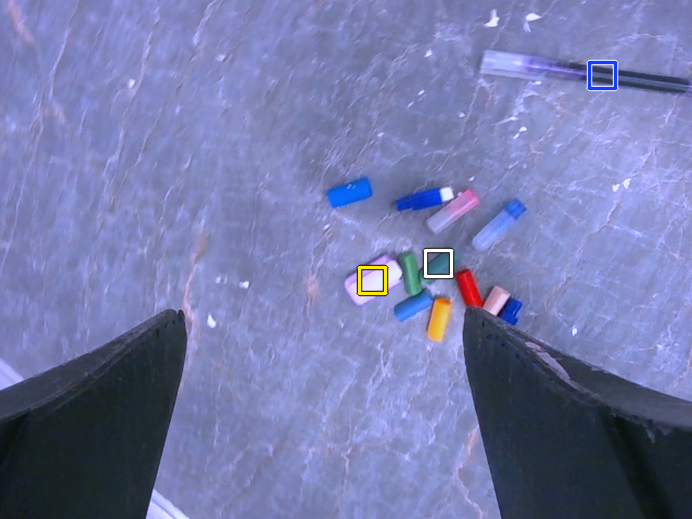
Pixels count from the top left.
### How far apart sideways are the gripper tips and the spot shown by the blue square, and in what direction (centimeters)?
right by 18.3

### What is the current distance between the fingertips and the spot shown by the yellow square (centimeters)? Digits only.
20.7

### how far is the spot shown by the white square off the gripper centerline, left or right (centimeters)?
right by 8.4

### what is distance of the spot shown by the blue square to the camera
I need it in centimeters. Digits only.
30.8

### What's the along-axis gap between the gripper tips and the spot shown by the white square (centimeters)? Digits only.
13.7

